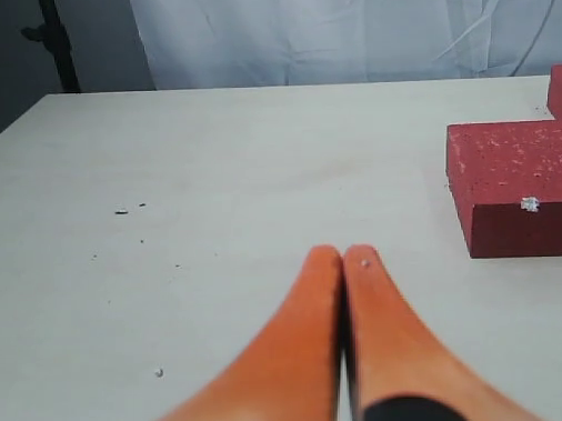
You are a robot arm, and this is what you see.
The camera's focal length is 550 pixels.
gripper lateral delta to the small white chip at (530, 204):
right 0.134 metres
side offset from the fingertips to the chipped brick at (560, 179):
right 0.162 metres
the small white chip at (530, 204) along-axis offset from fingertips:
0.243 metres
the chipped brick at (560, 179) forward separation from fingertips along the gripper's axis:
0.266 metres
